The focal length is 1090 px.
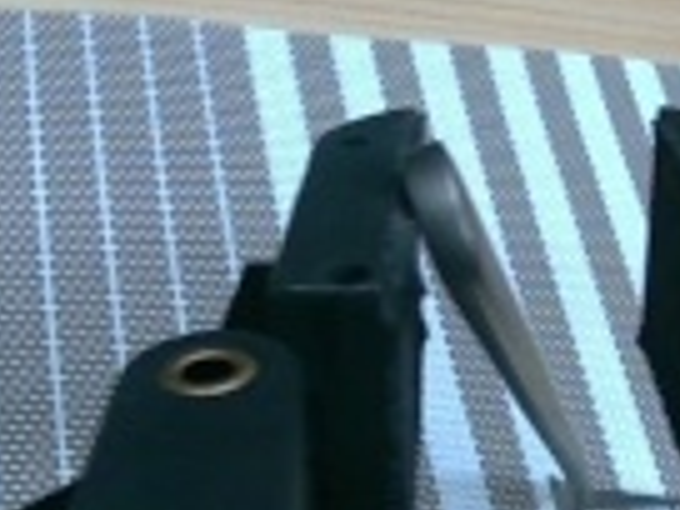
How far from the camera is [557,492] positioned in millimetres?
236

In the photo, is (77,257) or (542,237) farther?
(542,237)

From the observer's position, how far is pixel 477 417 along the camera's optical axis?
0.240 metres

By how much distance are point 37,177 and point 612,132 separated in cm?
15.0

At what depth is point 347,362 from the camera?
0.085 meters

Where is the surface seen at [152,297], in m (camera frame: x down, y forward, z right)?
(0.009, 0.234, -0.038)

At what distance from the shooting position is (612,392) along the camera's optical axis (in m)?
0.252

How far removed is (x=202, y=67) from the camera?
266 mm

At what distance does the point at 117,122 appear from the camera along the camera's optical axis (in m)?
0.253

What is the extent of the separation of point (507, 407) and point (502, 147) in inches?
2.91

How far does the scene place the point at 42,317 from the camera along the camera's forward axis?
0.740 feet

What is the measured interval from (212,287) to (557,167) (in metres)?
0.100

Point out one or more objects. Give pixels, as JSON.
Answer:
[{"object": "fork", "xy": [517, 362]}]

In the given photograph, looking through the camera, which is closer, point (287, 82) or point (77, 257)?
point (77, 257)

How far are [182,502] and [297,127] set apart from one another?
205mm

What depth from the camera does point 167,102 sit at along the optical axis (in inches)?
10.20

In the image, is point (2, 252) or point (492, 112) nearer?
point (2, 252)

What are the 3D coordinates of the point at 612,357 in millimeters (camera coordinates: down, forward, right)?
(25, 257, 66)
